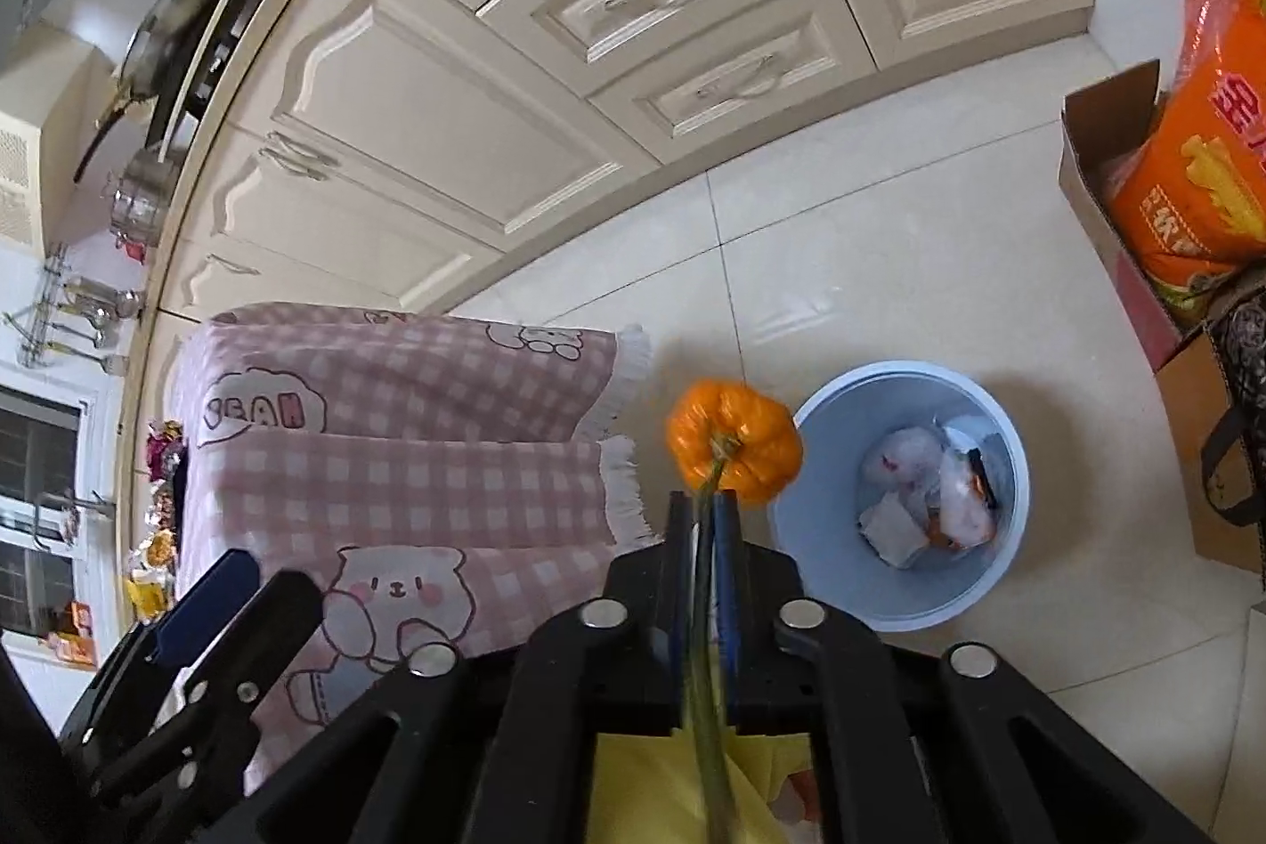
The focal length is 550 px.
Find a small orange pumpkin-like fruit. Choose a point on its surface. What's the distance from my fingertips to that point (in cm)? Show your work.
Where the fingertips would meet: at (706, 520), depth: about 12.9 cm
Small orange pumpkin-like fruit: at (725, 425), depth: about 14.5 cm
Forward = object depth - fingertip depth = 14.5 - 12.9 = 1.6 cm
Right of the fingertips: about 0.5 cm
Down from the fingertips: about -2.2 cm
Total distance = sqrt(forward^2 + right^2 + down^2) = sqrt(1.6^2 + 0.5^2 + (-2.2)^2) = 2.8 cm
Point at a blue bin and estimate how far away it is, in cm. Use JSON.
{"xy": [858, 409], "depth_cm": 55.7}
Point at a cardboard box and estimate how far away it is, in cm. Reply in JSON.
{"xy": [1110, 119], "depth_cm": 50.7}
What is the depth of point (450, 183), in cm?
86.2
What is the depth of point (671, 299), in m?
0.964
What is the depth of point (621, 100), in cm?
76.0
